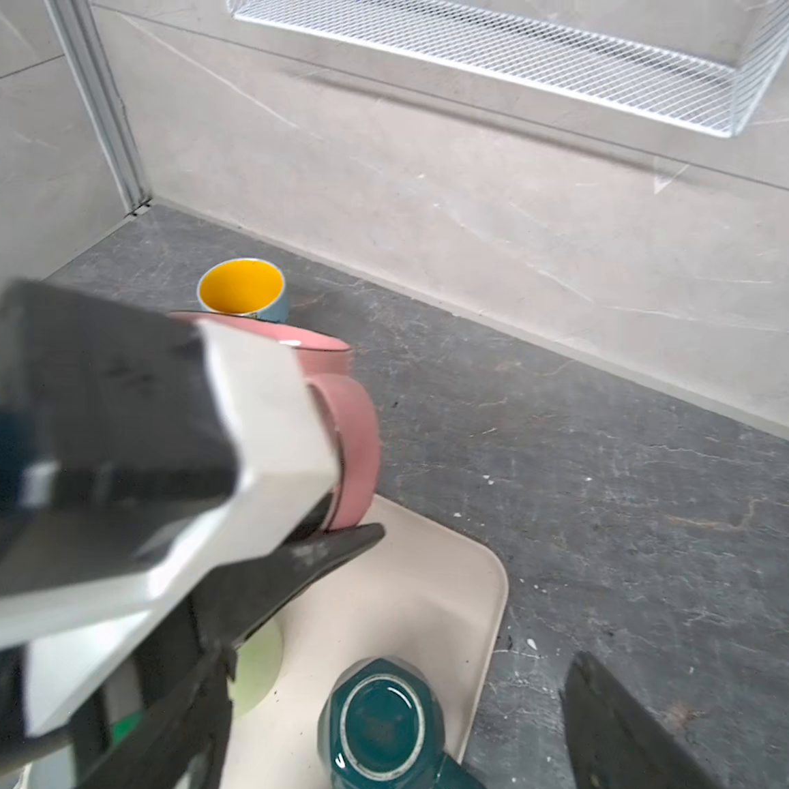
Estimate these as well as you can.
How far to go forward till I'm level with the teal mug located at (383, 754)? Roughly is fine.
~3 inches
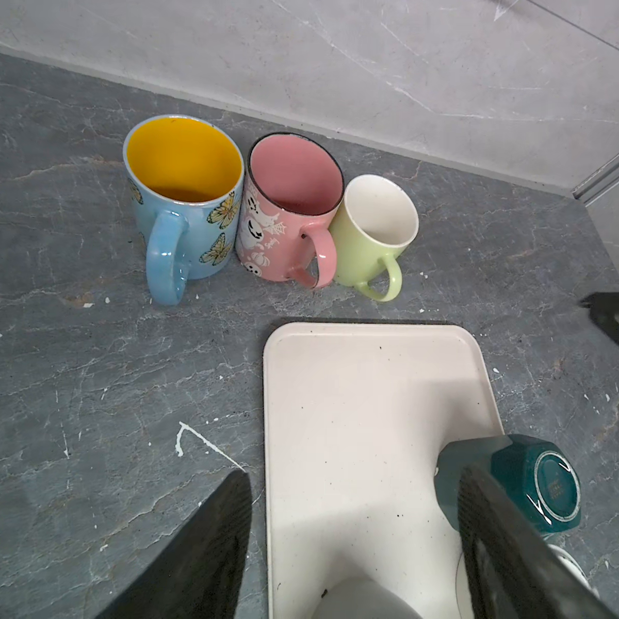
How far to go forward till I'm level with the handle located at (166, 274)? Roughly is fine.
~7 inches
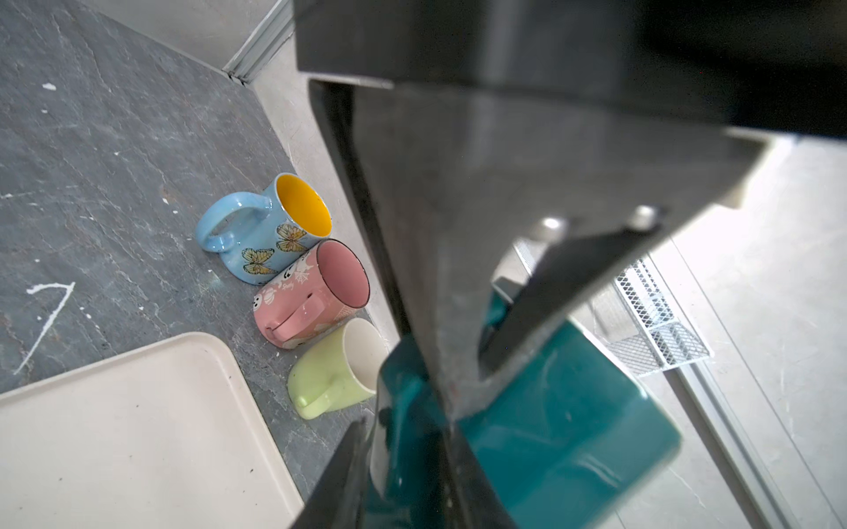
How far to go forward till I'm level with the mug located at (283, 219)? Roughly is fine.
~9 inches
